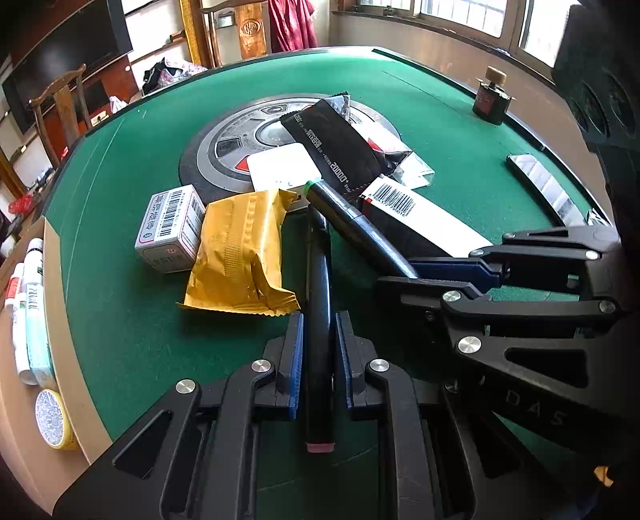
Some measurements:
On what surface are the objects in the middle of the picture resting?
They are resting on a green table surface.
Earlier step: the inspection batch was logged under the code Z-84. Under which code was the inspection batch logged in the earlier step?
The inspection batch was logged under the code Z-84.
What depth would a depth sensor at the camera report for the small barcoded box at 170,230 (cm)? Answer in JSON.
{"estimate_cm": 12.3}
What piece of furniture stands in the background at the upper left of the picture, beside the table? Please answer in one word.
Chair
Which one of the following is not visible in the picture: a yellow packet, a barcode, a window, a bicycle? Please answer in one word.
Bicycle
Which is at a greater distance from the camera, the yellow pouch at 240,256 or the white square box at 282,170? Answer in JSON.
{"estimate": "white square box"}
